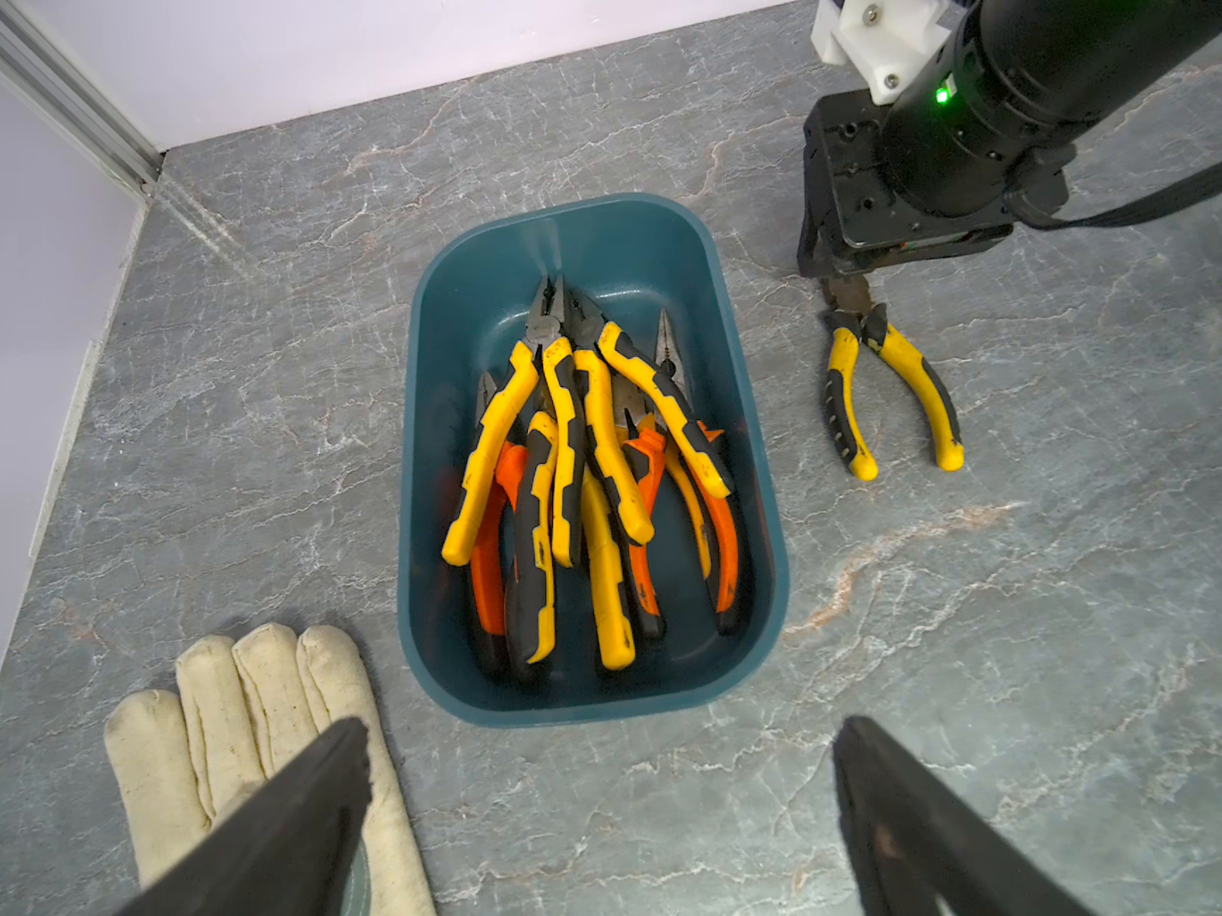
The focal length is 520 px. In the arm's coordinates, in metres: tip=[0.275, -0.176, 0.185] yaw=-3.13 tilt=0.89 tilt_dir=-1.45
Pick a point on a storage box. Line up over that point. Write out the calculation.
Storage box: at (750, 447)
Spot straight below the gripper: (628, 721)
Error right in the picture ≈ 0.055 m
Error up in the picture ≈ 0.099 m
Picture right, in the arm's axes = (cos(yaw), sin(yaw)) = (cos(-3.13), sin(-3.13)) = (-1.000, -0.012)
Picture up, in the arm's axes = (-sin(yaw), cos(yaw)) = (0.012, -1.000)
Move = error right * picture right + error up * picture up = 0.055 * (-1.000, -0.012) + 0.099 * (0.012, -1.000) = (-0.054, -0.100) m
Target = tip + move = (0.275, -0.176) + (-0.054, -0.100) = (0.221, -0.276) m
Length of the move = sqrt((-0.054)^2 + (-0.100)^2) = 0.114 m
Lined up before the move (within 0.02 m)? 0.114 >= 0.02, so no
